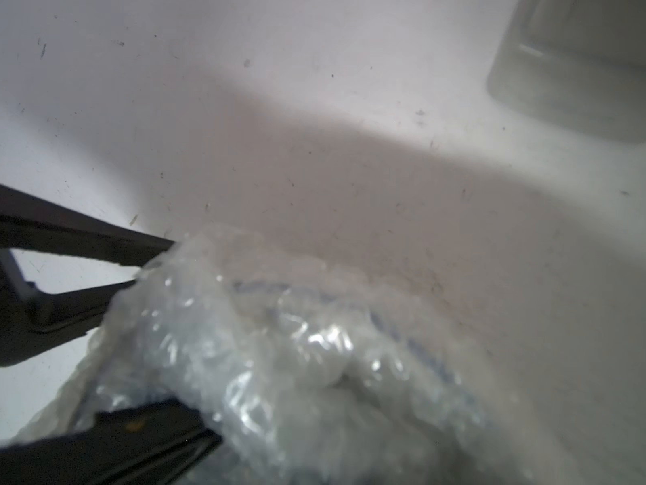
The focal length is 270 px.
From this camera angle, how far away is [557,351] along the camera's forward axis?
8.0 cm

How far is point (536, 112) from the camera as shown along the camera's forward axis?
0.080 m

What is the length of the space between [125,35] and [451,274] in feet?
0.725

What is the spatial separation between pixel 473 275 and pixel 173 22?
0.192 metres

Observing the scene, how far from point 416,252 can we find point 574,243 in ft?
0.156

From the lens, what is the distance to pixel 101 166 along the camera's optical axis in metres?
0.176

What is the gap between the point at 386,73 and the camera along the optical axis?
0.103 meters

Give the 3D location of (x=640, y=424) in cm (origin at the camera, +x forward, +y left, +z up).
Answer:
(7.3, -9.2, -4.9)

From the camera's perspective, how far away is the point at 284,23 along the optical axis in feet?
0.406

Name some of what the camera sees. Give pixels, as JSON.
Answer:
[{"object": "bowl", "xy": [380, 321]}]

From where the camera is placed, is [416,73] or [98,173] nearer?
[416,73]

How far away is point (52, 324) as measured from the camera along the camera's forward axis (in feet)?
0.327

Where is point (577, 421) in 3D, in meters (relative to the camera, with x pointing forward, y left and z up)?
(0.079, -0.079, -0.051)

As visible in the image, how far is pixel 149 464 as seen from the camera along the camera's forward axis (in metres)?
0.065

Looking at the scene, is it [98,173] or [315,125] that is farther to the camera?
[98,173]

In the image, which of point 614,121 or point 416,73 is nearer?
point 614,121

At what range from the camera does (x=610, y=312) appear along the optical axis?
7.5cm
